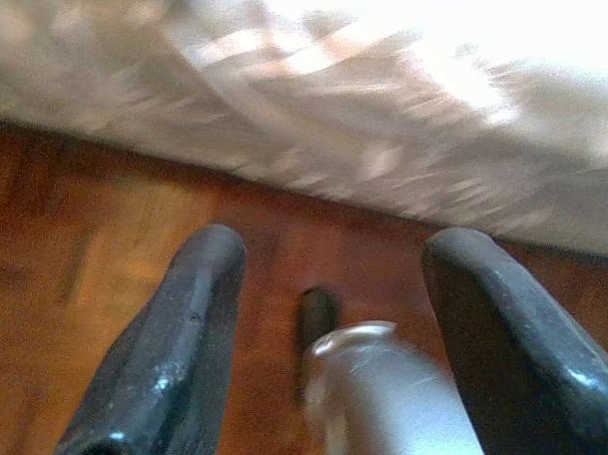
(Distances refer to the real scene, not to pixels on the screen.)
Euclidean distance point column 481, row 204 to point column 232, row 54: 283 mm
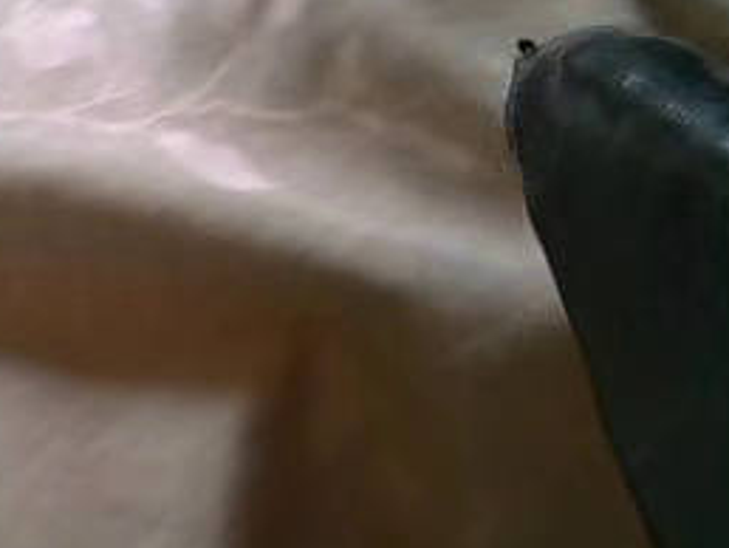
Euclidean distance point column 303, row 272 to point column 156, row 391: 28 mm
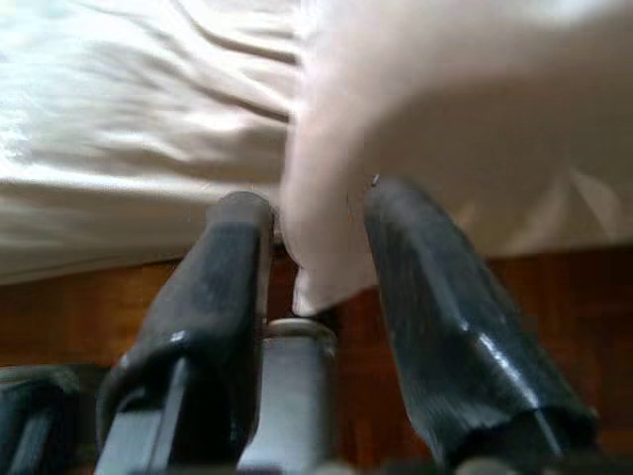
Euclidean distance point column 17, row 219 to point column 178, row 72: 161 mm
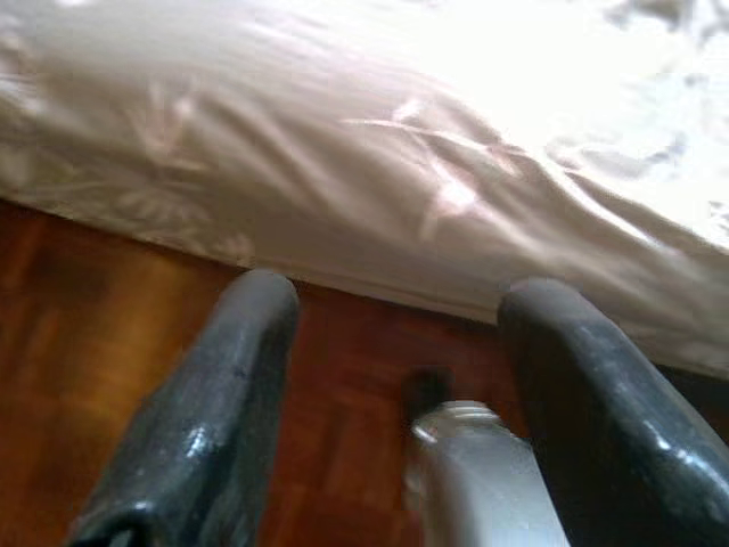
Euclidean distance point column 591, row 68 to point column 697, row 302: 162 mm
